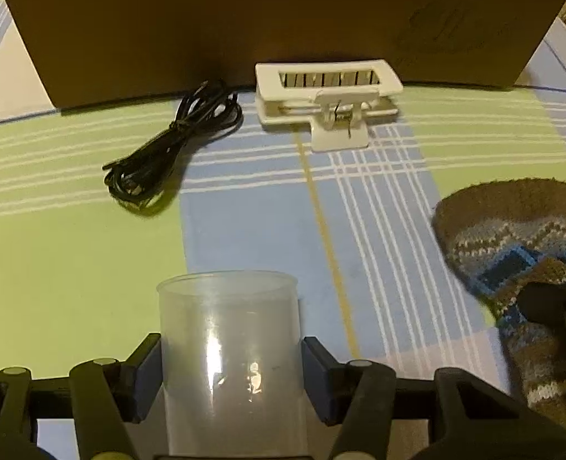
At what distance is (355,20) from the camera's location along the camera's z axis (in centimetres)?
21.2

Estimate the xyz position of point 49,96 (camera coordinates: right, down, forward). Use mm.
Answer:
(-139, -83, 212)

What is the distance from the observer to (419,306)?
197mm

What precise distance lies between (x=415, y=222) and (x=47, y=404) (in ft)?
0.640

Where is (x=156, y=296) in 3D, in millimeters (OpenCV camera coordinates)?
(-59, 31, 185)

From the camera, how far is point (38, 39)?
0.174 metres

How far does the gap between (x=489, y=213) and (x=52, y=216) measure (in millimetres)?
225

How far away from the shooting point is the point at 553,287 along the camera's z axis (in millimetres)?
152

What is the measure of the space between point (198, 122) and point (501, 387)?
0.216m

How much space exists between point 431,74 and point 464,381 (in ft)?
0.765

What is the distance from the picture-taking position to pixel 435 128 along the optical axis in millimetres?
256

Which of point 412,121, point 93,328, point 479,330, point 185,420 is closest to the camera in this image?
point 185,420

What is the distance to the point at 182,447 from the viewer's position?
12.4cm

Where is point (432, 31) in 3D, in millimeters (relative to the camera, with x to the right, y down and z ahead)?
(96, -123, 225)

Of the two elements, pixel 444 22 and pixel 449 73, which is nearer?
pixel 444 22

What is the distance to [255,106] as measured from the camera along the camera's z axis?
246mm

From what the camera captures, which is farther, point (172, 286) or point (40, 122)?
point (40, 122)

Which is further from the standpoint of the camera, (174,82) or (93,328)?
(174,82)

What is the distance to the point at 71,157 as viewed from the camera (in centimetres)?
21.5

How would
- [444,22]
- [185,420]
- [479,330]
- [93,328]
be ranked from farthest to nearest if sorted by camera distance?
[444,22] → [479,330] → [93,328] → [185,420]

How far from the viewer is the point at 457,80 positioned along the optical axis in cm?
27.0

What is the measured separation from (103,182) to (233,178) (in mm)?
71

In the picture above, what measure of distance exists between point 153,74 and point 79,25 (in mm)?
56
